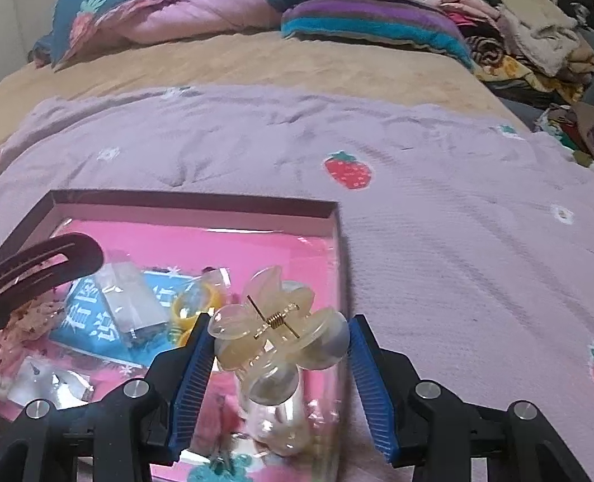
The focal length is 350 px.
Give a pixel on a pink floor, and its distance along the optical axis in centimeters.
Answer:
(210, 248), 29.0 centimeters

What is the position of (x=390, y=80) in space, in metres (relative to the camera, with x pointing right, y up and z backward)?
(0.203, 0.344, -0.664)

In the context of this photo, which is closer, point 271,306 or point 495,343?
point 271,306

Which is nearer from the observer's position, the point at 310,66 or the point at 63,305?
the point at 63,305

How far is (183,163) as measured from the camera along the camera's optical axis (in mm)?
383

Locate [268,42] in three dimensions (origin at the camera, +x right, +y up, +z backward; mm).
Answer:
(-81, 594, -905)

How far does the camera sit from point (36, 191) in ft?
1.113

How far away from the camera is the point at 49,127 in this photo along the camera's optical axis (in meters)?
0.455

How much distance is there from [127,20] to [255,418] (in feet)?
4.180

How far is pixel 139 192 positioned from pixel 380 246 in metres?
0.225

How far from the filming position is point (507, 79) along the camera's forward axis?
3.848 ft

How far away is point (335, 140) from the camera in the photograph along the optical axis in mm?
426

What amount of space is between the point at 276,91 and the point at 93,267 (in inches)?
18.38

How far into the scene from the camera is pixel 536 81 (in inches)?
44.85

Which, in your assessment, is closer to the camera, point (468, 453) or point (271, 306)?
point (468, 453)

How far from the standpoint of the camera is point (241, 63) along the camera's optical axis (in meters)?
0.725

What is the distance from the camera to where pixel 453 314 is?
0.782ft
